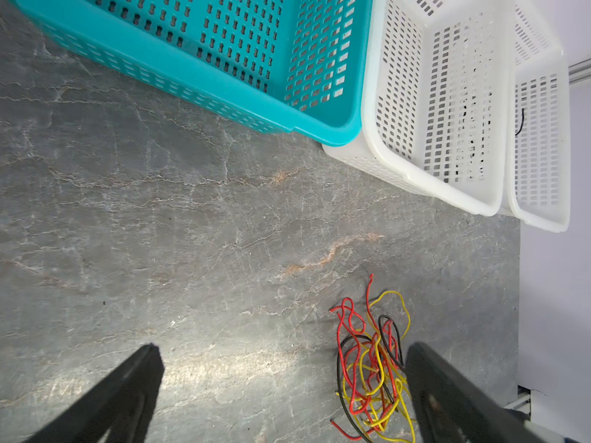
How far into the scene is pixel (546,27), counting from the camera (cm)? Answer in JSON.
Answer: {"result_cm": 47.4}
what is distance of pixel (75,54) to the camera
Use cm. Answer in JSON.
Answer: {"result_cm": 18.4}
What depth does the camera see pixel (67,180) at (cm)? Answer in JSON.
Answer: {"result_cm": 18.0}
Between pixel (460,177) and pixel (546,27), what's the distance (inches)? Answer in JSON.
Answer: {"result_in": 14.2}
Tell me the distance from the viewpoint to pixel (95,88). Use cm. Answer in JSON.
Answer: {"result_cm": 19.1}
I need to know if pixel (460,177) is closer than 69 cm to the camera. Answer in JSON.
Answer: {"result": true}
